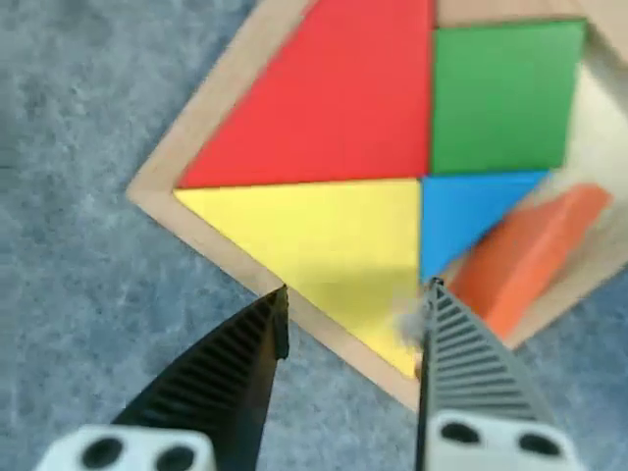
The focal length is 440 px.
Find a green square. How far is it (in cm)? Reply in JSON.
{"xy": [504, 78], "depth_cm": 10.9}
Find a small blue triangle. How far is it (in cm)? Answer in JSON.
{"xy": [463, 205], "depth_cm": 12.2}
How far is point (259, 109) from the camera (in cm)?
11.6
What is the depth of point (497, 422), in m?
0.076
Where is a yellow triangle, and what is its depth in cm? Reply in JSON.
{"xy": [340, 240], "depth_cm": 12.9}
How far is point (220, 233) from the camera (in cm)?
13.1
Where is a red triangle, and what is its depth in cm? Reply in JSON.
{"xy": [337, 108], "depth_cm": 11.4}
